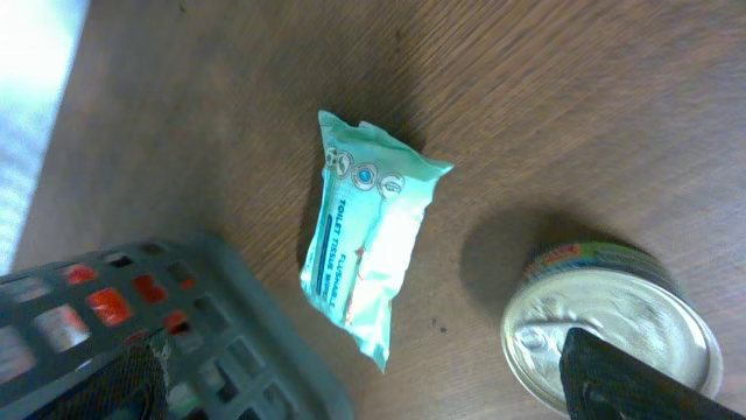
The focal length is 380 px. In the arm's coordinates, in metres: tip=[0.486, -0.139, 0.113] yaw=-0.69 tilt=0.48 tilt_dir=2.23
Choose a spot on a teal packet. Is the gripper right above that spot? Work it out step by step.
Teal packet: pixel (379, 175)
Where the gripper would land: (475, 210)
Gap right in the image ≈ -0.038 m
Gap up in the image ≈ 0.021 m
Image right, in the arm's axes = (cos(yaw), sin(yaw)) = (cos(-0.69), sin(-0.69)) = (0.771, -0.637)
Image up, in the arm's axes = (-sin(yaw), cos(yaw)) = (0.637, 0.771)
Move = gap right × image right + gap up × image up = -0.038 × (0.771, -0.637) + 0.021 × (0.637, 0.771) = (-0.016, 0.040) m
New position = tip + move = (0.486, -0.139) + (-0.016, 0.040) = (0.470, -0.099) m
Distance to move = √((-0.016)² + 0.040²) = 0.043 m
Lined up (within 0.02 m)? 0.043 ≥ 0.02, so no
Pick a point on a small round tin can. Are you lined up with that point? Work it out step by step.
Small round tin can: pixel (602, 289)
Where the gripper would land: (475, 210)
Gap right in the image ≈ 0.058 m
Gap up in the image ≈ -0.013 m
Image right, in the arm's axes = (cos(yaw), sin(yaw)) = (cos(-0.69), sin(-0.69)) = (0.771, -0.637)
Image up, in the arm's axes = (-sin(yaw), cos(yaw)) = (0.637, 0.771)
Move = gap right × image right + gap up × image up = 0.058 × (0.771, -0.637) + (-0.013) × (0.637, 0.771) = (0.036, -0.047) m
New position = tip + move = (0.486, -0.139) + (0.036, -0.047) = (0.522, -0.186) m
Distance to move = √(0.036² + (-0.047)²) = 0.059 m
Lined up (within 0.02 m)? 0.059 ≥ 0.02, so no
